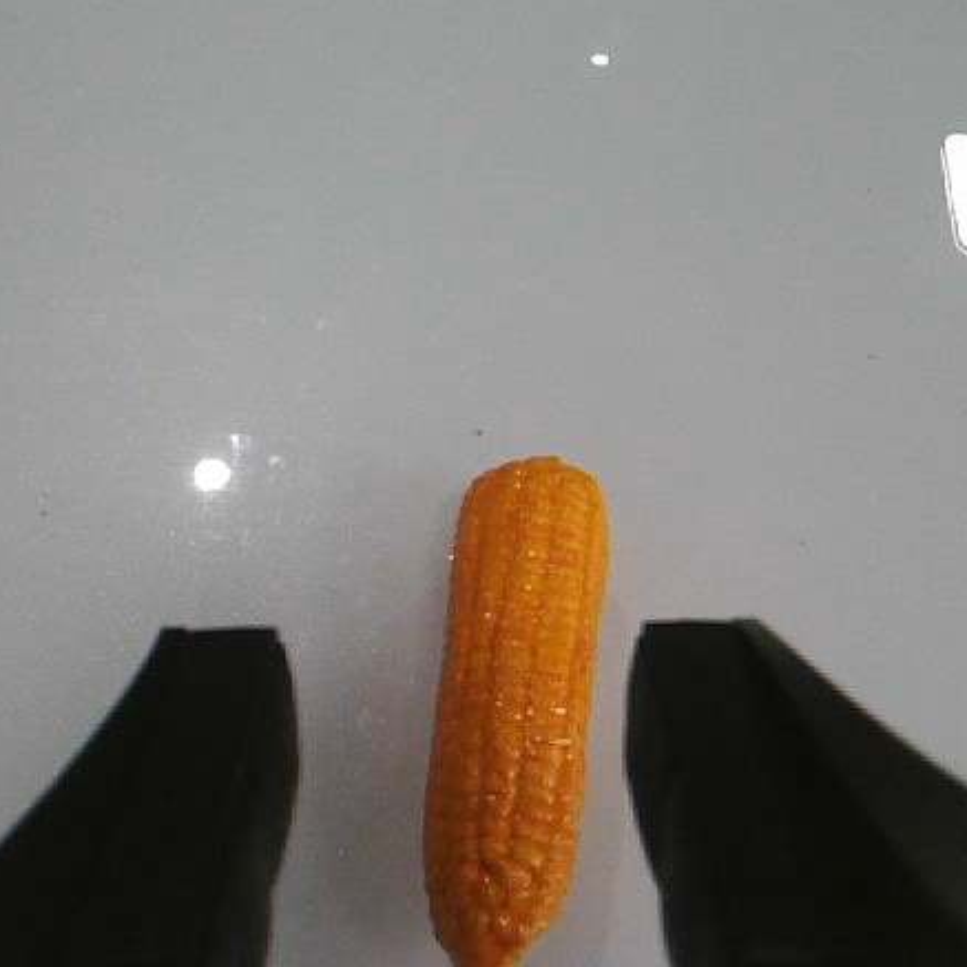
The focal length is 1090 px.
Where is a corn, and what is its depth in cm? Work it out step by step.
Pixel: (534, 534)
Edges: (436, 704), (588, 721)
Size in the image = √((588 − 436)² + (721 − 704)²) = 153 px
Actual size ≈ 3.8 cm
Depth = focal length × actual size / size in the image = 1090 × 3.8 / 153 = 27.1 cm
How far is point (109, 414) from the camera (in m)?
0.37
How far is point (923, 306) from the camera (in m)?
0.41
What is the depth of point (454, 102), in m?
0.46
